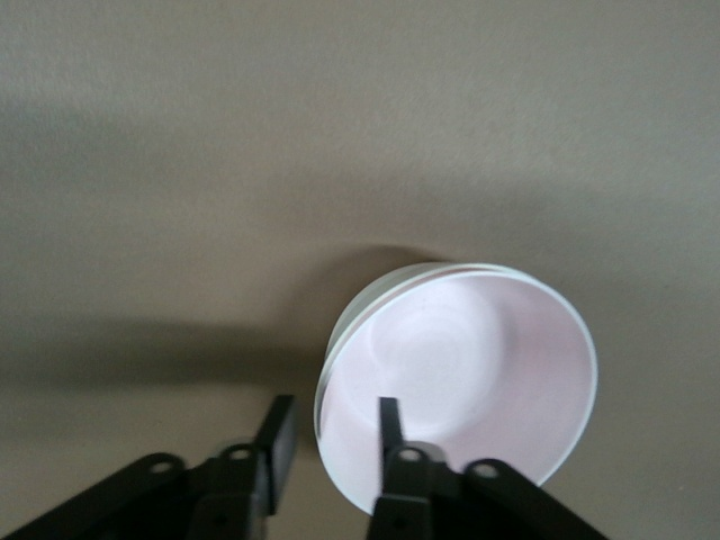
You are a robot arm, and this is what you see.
Operator: Would the point at (64, 114) be more than 10 cm from the camera in this shot? True or false?
Robot: True
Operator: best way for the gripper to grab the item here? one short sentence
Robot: Pinch the rim gently with one finger inside and one outside.
Operator: how far apart the point at (313, 478) and the pink bowl located at (467, 388)
Robot: Around 9 cm
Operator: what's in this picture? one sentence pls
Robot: A black two-finger gripper is over what looks like a nested stack of pale, round, open containers on a plain grey-beige surface.
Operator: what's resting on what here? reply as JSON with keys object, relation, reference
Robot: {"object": "pale round open containers", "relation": "on", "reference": "grey-beige surface"}
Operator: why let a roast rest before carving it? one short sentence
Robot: Resting helps the meat hold on to its juices when it's cut.
